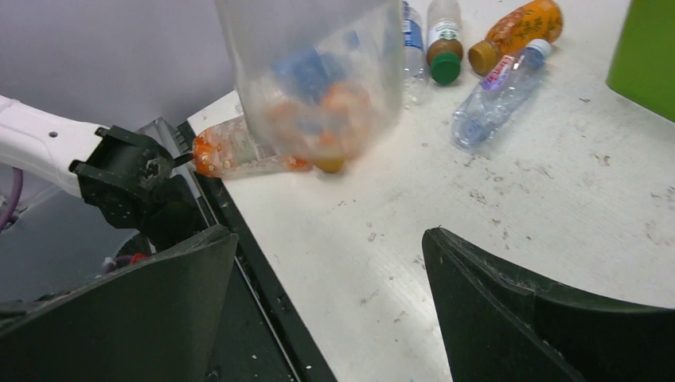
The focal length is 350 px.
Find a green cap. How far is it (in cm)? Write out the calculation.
Location: (446, 65)
Endpoints: (445, 52), (445, 84)
Span in pixels = 84 - 52 = 32 px
Physical span ~ 4.2 cm
Distance from the camera = focal length * physical span / span in pixels = 350 * 4.2 / 32 = 45.9 cm
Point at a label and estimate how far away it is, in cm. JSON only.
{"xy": [493, 81], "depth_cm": 43.7}
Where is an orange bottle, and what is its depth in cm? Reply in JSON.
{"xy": [532, 21], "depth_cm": 44.5}
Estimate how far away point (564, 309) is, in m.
0.06
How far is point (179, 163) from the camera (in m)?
0.52
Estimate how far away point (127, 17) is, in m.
0.53
